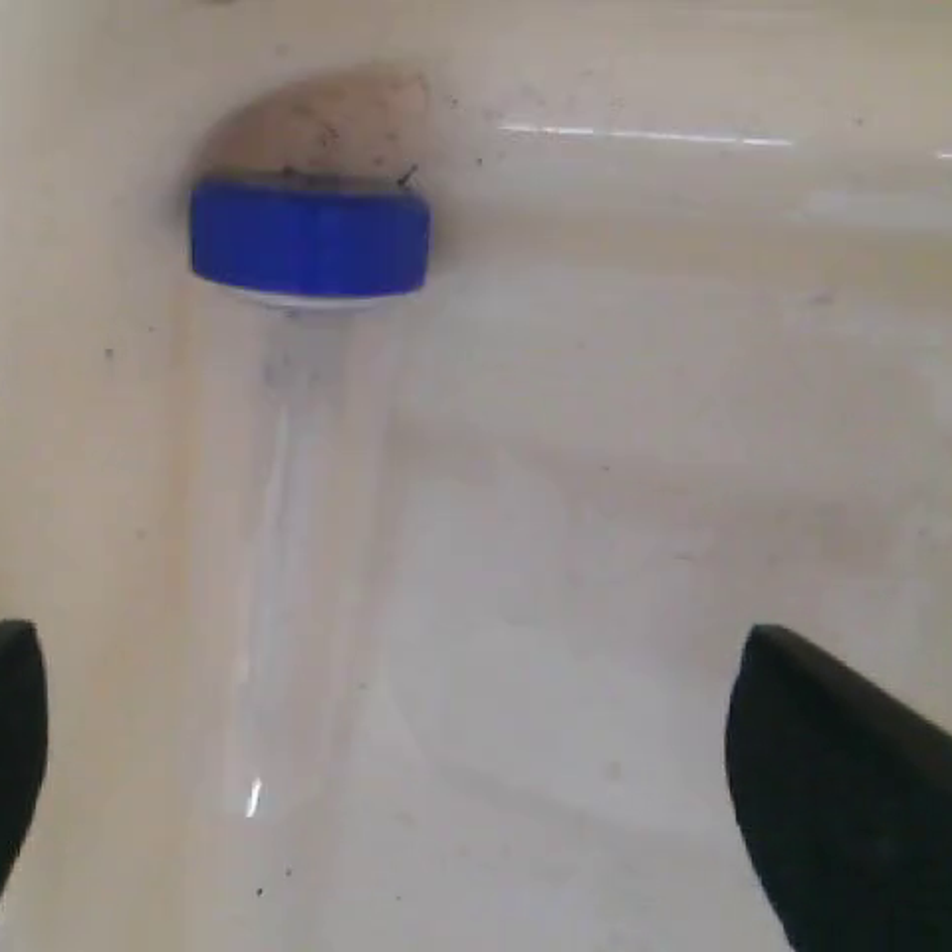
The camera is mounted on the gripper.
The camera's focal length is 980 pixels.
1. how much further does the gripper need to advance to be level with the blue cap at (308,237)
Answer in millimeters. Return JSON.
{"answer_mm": 22}
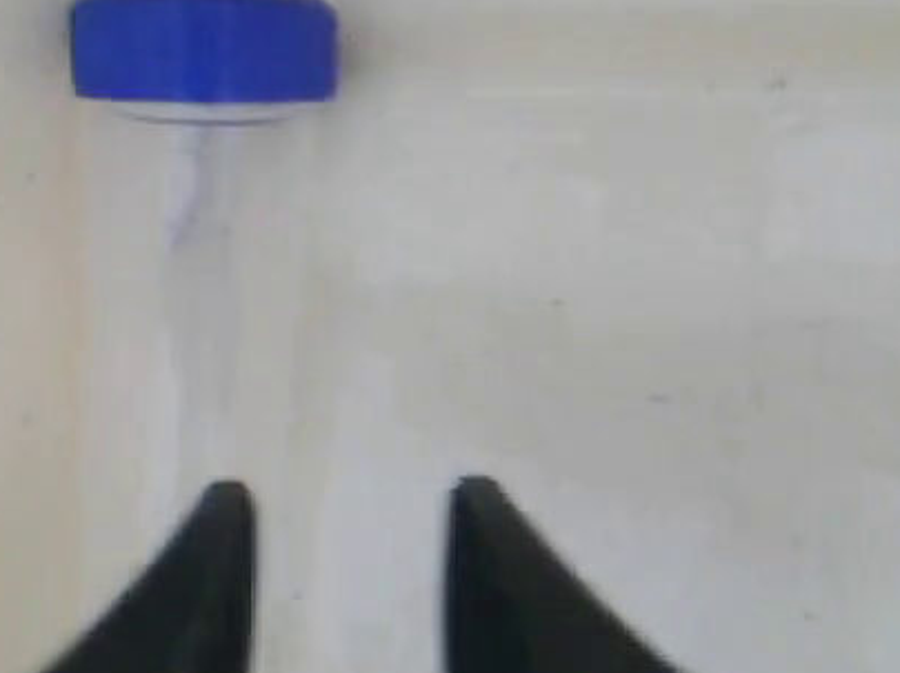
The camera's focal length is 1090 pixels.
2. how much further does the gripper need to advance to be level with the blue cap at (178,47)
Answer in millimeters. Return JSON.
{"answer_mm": 24}
